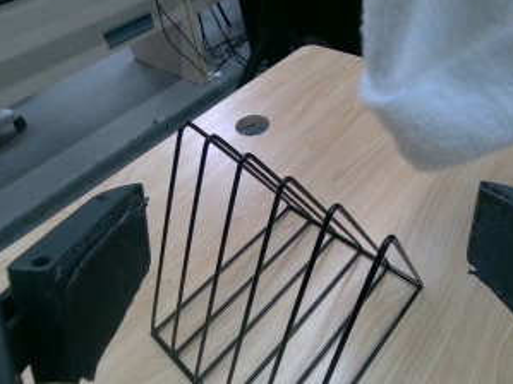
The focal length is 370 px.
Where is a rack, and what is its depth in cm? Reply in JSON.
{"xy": [273, 270], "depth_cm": 36.7}
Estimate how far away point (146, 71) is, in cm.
191.8
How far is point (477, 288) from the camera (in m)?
0.33
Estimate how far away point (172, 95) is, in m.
1.74
